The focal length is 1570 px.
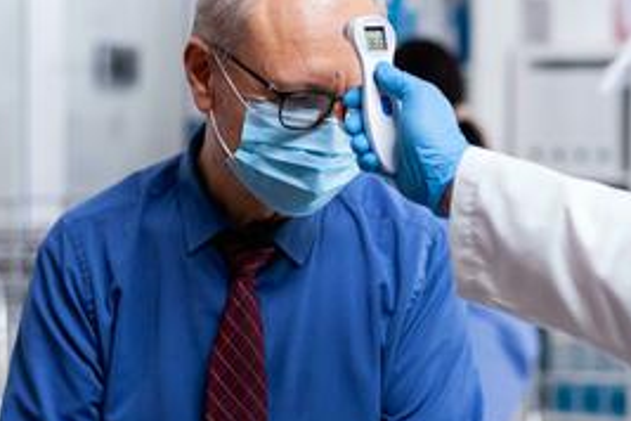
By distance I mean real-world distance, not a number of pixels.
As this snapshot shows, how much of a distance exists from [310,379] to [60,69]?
3.12m

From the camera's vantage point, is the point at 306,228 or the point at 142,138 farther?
the point at 142,138

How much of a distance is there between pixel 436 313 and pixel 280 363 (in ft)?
0.66

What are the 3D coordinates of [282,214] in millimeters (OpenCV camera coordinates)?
(-37, 4, 1777)

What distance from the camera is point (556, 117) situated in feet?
15.1

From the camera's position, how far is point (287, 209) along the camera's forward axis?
1750 millimetres

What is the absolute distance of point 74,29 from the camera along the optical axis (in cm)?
476

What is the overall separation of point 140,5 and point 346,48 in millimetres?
3354

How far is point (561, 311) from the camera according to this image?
1.55 metres

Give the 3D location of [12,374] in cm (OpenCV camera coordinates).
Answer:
(-34, 18, 176)

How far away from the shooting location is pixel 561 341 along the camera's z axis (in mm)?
4531

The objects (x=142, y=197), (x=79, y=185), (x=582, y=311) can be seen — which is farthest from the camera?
(x=79, y=185)

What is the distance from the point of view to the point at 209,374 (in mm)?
1733

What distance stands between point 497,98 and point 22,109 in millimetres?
1425

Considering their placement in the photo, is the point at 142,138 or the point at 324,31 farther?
the point at 142,138

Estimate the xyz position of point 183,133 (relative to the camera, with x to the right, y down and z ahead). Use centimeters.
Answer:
(-43, -25, 514)

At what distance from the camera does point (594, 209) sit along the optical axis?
1.54 m

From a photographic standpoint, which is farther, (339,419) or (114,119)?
(114,119)

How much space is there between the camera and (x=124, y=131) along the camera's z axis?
500 cm

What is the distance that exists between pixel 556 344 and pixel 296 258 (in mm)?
2897

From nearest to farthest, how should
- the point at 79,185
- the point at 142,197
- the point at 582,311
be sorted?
the point at 582,311
the point at 142,197
the point at 79,185

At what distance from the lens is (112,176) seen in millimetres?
4952

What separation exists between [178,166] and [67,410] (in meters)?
0.32
